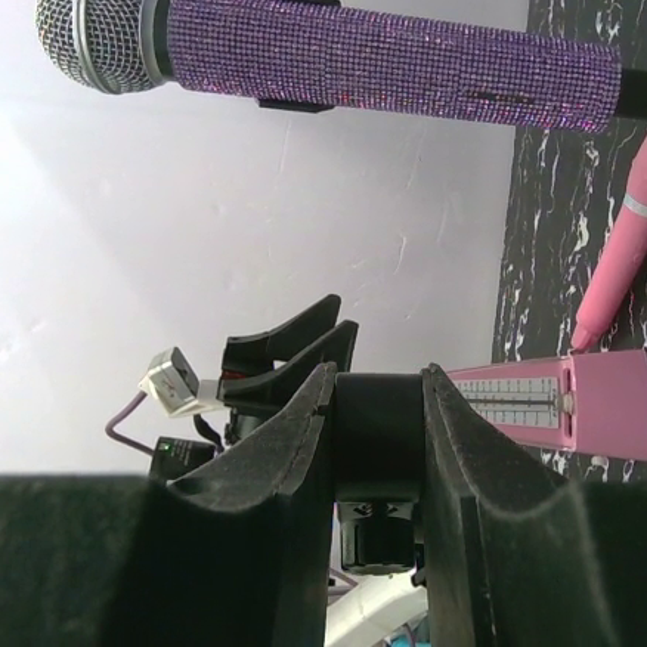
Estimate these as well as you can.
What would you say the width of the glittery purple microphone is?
It measures about 4.3 centimeters.
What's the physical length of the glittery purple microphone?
Around 23.3 centimeters long.
